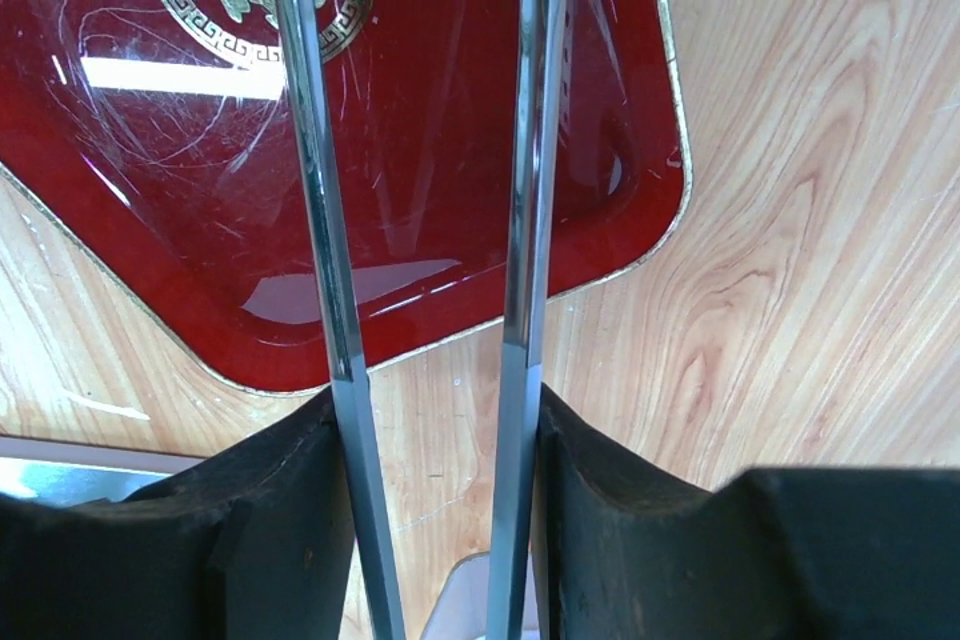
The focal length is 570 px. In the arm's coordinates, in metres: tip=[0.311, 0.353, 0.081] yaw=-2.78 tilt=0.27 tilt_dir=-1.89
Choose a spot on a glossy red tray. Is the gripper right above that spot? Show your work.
Glossy red tray: at (112, 94)
Spot straight below the gripper: (420, 261)
Error right in the image ≈ -0.078 m
Error up in the image ≈ 0.062 m
Image right, in the arm's axes = (cos(yaw), sin(yaw)) = (cos(-2.78), sin(-2.78)) = (-0.935, -0.354)
Image up, in the arm's axes = (-sin(yaw), cos(yaw)) = (0.354, -0.935)
Move = error right * image right + error up * image up = -0.078 * (-0.935, -0.354) + 0.062 * (0.354, -0.935) = (0.095, -0.030) m
Goal = tip + move = (0.311, 0.353) + (0.095, -0.030) = (0.406, 0.323) m
Distance to move = sqrt(0.095^2 + (-0.030)^2) = 0.100 m
Lined up (within 0.02 m)? 0.100 >= 0.02, so no
